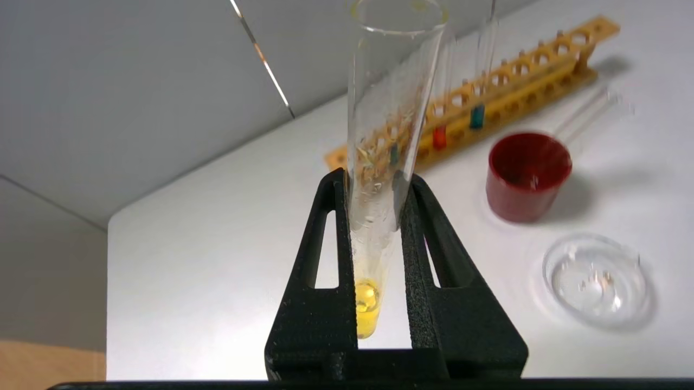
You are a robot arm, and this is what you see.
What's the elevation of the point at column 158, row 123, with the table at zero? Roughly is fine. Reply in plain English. Relative to the table, the height of the point at column 158, row 123 is 11 cm.
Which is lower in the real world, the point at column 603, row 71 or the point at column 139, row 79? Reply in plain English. Of the point at column 603, row 71 and the point at column 139, row 79, the point at column 603, row 71 is lower.
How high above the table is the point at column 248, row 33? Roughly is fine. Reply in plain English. The point at column 248, row 33 is 17 cm above the table.
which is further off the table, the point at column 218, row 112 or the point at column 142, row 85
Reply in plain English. Of the point at column 218, row 112 and the point at column 142, row 85, the point at column 142, row 85 is higher.
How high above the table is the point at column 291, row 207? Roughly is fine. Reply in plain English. The point at column 291, row 207 is 0 cm above the table.
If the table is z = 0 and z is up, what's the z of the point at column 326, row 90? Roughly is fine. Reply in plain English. The point at column 326, row 90 is 2 cm above the table.
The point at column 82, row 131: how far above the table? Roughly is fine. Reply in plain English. The point at column 82, row 131 is 16 cm above the table.
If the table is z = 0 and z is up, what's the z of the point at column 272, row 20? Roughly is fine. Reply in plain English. Relative to the table, the height of the point at column 272, row 20 is 17 cm.
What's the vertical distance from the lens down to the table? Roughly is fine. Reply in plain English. The lens's height over the table is 43 cm.
